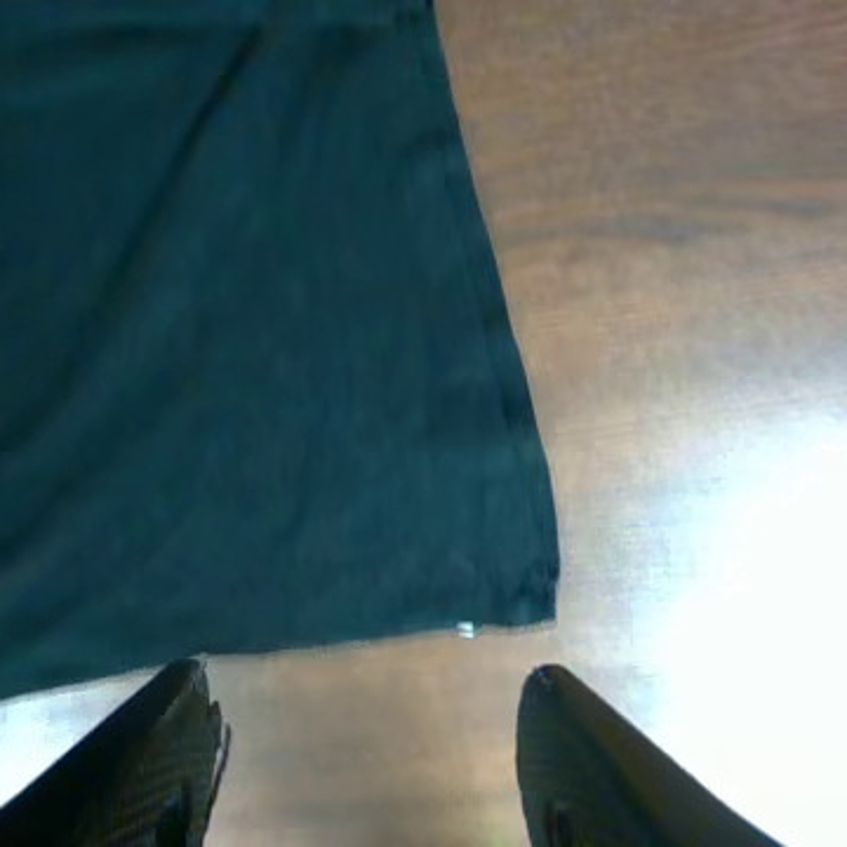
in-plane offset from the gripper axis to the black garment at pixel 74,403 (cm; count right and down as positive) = (-13.7, 7.0)
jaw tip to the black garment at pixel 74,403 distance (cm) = 29.8
